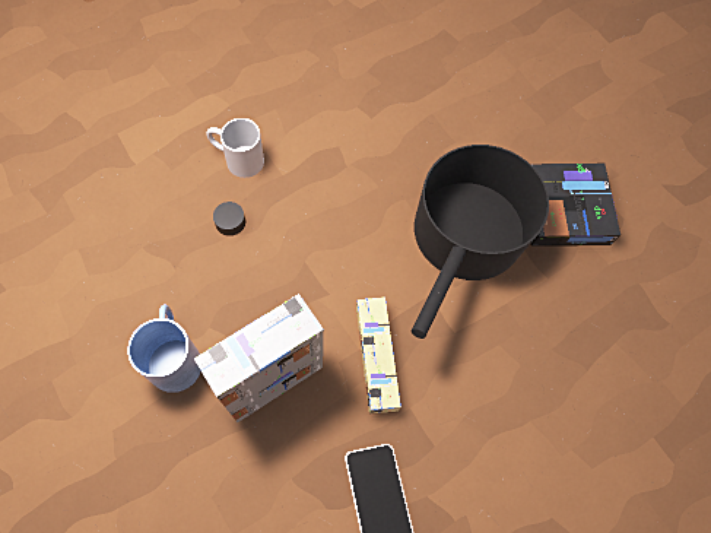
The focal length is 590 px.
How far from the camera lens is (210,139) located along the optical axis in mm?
1073

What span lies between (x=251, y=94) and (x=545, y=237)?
2.015 ft

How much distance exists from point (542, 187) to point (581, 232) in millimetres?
118

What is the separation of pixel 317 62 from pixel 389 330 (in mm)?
589

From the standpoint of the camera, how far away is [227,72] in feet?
3.894

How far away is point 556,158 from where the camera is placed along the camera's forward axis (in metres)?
1.145

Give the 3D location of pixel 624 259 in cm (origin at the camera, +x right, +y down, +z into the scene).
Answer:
(46.4, -1.2, 106.9)

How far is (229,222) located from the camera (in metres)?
1.024

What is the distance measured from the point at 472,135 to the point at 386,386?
526mm

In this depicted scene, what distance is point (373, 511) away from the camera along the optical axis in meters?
0.868

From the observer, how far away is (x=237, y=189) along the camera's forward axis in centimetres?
108.2

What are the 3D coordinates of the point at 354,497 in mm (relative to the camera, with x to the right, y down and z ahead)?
(-2, 344, 875)

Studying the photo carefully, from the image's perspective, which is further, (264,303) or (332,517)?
(264,303)

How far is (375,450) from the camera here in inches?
35.58

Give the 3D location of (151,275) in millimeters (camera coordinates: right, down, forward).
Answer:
(-354, 15, 1005)

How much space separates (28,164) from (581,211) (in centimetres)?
100.5

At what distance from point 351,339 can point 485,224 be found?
0.322 m

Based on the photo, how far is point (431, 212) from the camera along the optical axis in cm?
108.0

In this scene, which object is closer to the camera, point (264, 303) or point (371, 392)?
point (371, 392)

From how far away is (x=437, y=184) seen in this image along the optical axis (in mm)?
1077
